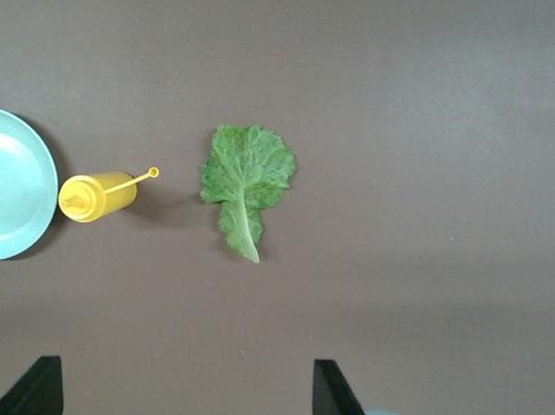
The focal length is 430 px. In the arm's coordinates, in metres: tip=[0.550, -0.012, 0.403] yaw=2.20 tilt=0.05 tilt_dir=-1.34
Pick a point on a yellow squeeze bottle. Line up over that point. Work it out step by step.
Yellow squeeze bottle: pixel (90, 197)
Going straight down, the gripper lands at: (221, 230)
Error right in the image ~ -0.122 m
Error up in the image ~ 0.052 m
Image right, in the arm's axes = (cos(yaw), sin(yaw)) = (cos(2.20), sin(2.20)) = (-0.589, 0.808)
Image up, in the arm's axes = (-sin(yaw), cos(yaw)) = (-0.808, -0.589)
Move = error right * image right + error up * image up = -0.122 * (-0.589, 0.808) + 0.052 * (-0.808, -0.589) = (0.030, -0.129) m
Goal = tip + move = (0.550, -0.012) + (0.030, -0.129) = (0.580, -0.141) m
Distance to move = sqrt(0.030**2 + (-0.129)**2) = 0.132 m
Lined up already (within 0.02 m)? 0.132 >= 0.02, so no
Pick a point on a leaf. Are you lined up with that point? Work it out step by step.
Leaf: pixel (250, 164)
Going straight down, the gripper lands at: (221, 230)
Error right in the image ~ 0.038 m
Error up in the image ~ 0.083 m
Image right, in the arm's axes = (cos(yaw), sin(yaw)) = (cos(2.20), sin(2.20)) = (-0.589, 0.808)
Image up, in the arm's axes = (-sin(yaw), cos(yaw)) = (-0.808, -0.589)
Move = error right * image right + error up * image up = 0.038 * (-0.589, 0.808) + 0.083 * (-0.808, -0.589) = (-0.089, -0.018) m
Goal = tip + move = (0.550, -0.012) + (-0.089, -0.018) = (0.461, -0.030) m
Distance to move = sqrt((-0.089)**2 + (-0.018)**2) = 0.091 m
Lined up (within 0.02 m)? 0.091 >= 0.02, so no
